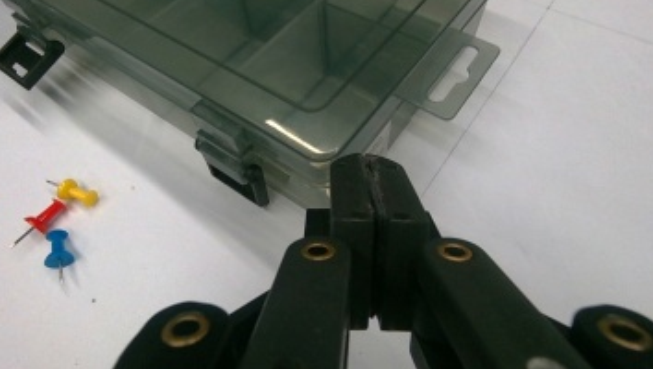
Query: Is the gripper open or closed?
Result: It is closed.
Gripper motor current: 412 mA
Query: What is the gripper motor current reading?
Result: The gripper motor current is 412 mA.
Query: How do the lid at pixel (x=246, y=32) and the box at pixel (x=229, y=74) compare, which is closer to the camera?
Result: box
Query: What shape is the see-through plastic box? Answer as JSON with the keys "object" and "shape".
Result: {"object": "see-through plastic box", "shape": "rectangular"}
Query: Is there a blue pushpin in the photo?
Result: Yes, there is a blue pushpin at the left of the photo.
